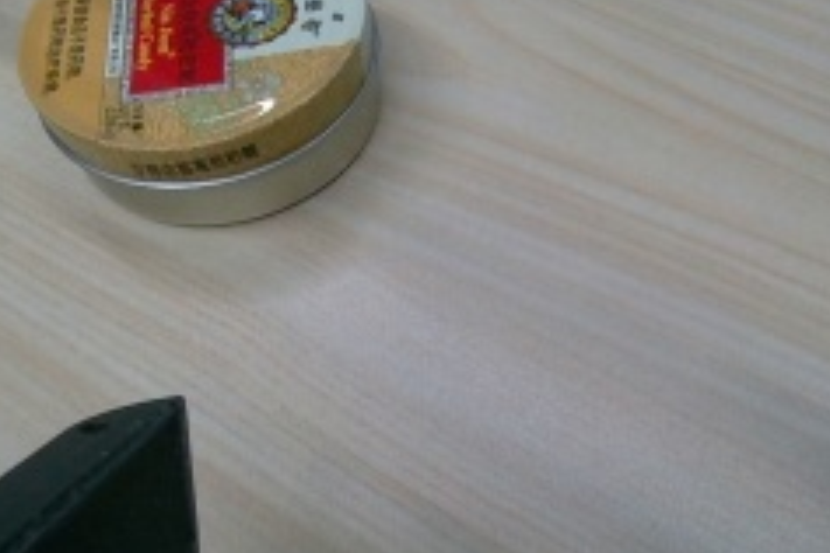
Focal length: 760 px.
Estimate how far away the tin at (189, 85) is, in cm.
14.5
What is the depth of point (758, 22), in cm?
18.1
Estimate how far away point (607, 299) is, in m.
0.147
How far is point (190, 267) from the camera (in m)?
0.153
